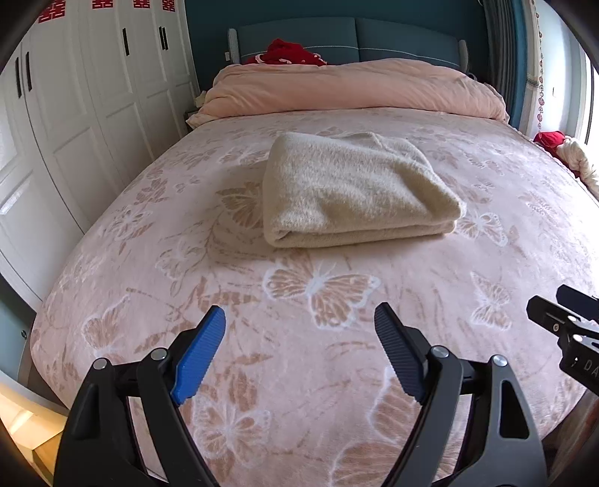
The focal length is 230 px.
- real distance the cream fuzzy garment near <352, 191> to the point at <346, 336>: 155mm
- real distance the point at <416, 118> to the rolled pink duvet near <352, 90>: 287mm
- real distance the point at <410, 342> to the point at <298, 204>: 194mm
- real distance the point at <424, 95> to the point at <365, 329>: 1139mm
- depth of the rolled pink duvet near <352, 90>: 782mm
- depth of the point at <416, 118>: 708mm
